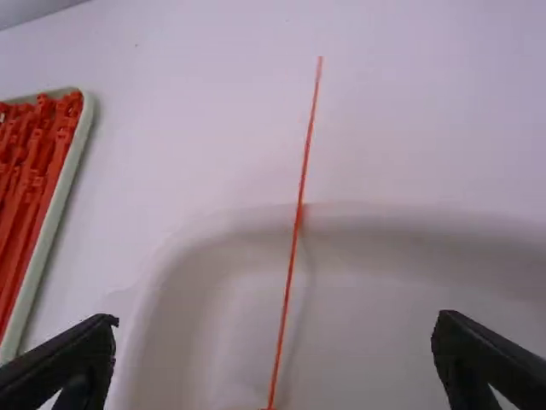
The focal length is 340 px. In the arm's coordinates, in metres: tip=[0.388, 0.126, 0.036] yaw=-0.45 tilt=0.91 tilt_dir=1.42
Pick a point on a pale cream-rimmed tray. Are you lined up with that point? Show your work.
Pale cream-rimmed tray: pixel (49, 219)
Where the gripper would land if it went straight down: (330, 338)
Gap right in the picture ≈ -0.197 m
Gap up in the picture ≈ 0.082 m
Picture right, in the arm's axes = (cos(yaw), sin(yaw)) = (cos(-0.45), sin(-0.45)) = (0.900, -0.435)
Picture up, in the arm's axes = (-sin(yaw), cos(yaw)) = (0.435, 0.900)
Move = gap right × picture right + gap up × picture up = -0.197 × (0.900, -0.435) + 0.082 × (0.435, 0.900) = (-0.142, 0.159) m
New position = tip + move = (0.388, 0.126) + (-0.142, 0.159) = (0.246, 0.285) m
Length of the move = √((-0.142)² + 0.159²) = 0.213 m
Lined up (within 0.02 m)? 0.213 ≥ 0.02, so no
